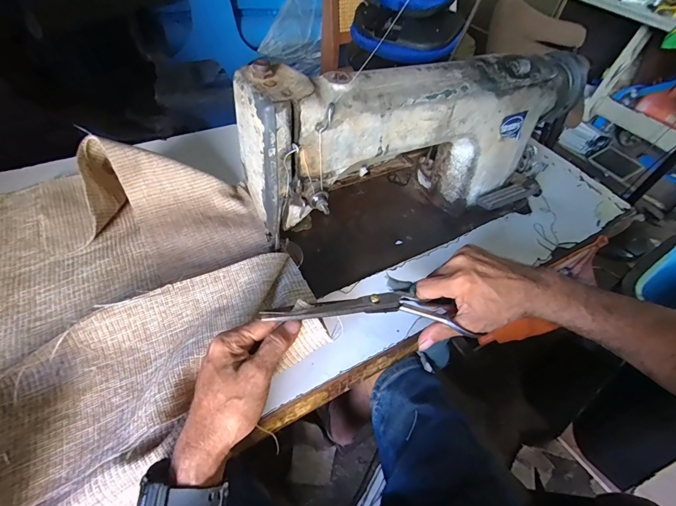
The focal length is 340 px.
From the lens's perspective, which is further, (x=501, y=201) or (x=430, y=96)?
(x=501, y=201)

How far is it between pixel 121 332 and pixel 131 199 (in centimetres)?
20.3

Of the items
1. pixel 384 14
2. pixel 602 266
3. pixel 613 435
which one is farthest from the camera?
pixel 602 266

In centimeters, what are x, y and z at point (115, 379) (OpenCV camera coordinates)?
(-22.8, 13.0, 35.0)

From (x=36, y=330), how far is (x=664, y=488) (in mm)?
1590

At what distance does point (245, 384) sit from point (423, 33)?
4.685 ft

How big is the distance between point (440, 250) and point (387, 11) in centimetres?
118.9

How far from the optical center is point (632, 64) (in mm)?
2059

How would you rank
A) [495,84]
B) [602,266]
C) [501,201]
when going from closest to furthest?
[495,84]
[501,201]
[602,266]

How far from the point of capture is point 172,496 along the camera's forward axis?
24.7cm

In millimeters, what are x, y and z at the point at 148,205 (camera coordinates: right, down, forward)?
(-272, -68, 488)

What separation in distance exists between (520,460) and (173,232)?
3.794 ft

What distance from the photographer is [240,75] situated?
0.300m

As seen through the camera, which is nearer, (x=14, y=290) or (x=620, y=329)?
(x=620, y=329)

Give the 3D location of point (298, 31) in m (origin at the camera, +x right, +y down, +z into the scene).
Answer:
(-0.183, -1.042, 1.600)

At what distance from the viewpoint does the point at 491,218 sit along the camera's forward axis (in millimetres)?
565

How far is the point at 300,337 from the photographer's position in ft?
1.127

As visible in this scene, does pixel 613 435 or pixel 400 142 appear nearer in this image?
pixel 400 142

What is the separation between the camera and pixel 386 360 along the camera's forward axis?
41.2 centimetres

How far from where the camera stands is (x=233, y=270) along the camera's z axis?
1.390ft

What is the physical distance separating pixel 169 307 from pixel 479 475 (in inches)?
19.01

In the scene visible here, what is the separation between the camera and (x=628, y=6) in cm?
169.9

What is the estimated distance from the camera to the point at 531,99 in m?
0.446
